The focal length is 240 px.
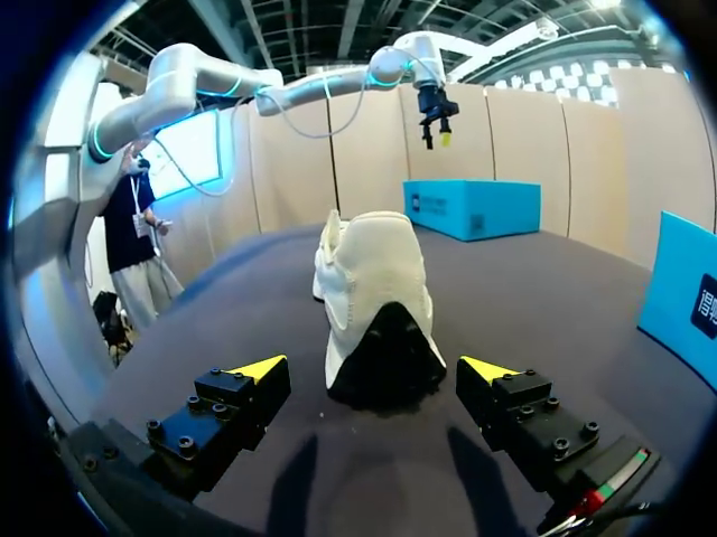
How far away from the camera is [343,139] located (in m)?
1.54

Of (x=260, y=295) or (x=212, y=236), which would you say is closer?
(x=260, y=295)

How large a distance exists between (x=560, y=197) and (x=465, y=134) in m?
1.14

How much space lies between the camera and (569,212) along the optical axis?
1728 mm

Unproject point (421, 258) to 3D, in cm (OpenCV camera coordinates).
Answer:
(2.8, -1.0, 13.7)

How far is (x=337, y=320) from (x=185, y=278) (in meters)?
2.36

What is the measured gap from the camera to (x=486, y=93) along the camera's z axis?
1.49 m

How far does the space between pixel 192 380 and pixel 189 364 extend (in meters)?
0.03

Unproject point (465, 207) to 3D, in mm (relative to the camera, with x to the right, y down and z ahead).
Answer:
(203, -151, 483)

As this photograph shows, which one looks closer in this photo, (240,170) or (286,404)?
(286,404)

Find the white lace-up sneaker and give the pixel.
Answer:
[375, 269]

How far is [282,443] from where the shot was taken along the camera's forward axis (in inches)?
4.61

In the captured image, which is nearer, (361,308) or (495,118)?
(361,308)

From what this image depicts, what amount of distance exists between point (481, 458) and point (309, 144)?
6.167 feet

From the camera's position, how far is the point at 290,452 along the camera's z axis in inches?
4.37

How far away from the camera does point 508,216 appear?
1.701 ft

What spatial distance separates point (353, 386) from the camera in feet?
0.48

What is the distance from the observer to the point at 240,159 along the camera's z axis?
1.60m
